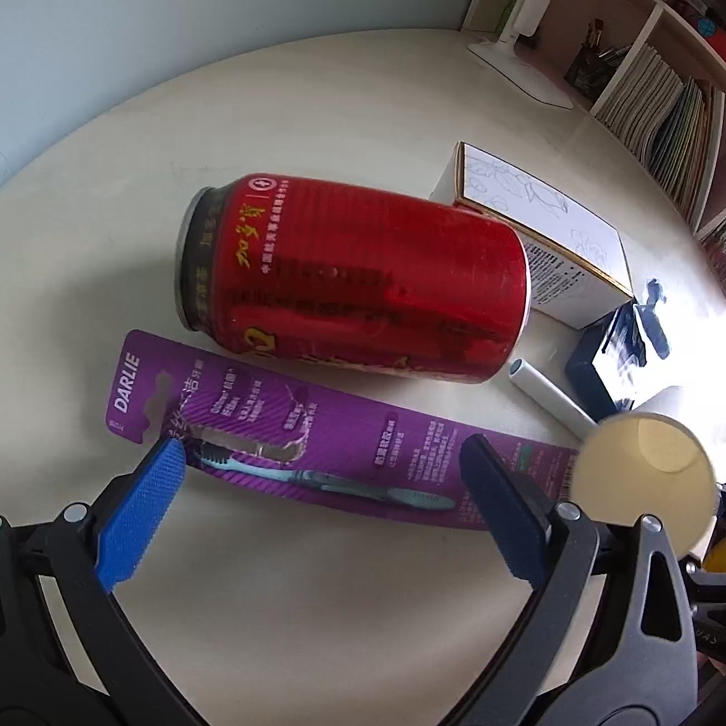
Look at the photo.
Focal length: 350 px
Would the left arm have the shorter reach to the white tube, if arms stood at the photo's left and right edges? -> no
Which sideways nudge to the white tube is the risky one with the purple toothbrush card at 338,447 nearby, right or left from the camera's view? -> left
